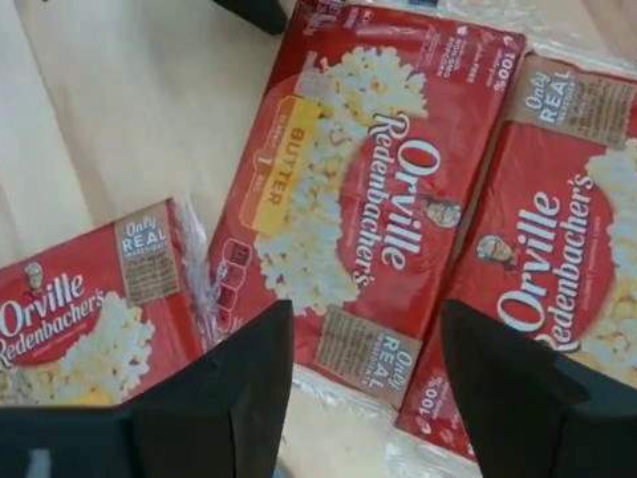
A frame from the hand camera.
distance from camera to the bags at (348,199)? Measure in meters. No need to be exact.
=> 0.19
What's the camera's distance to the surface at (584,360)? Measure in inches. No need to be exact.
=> 6
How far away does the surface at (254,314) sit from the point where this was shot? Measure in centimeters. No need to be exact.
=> 19
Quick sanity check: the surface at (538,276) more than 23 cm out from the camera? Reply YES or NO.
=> NO
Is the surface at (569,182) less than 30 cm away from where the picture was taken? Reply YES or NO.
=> YES
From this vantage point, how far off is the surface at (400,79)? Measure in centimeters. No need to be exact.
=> 19
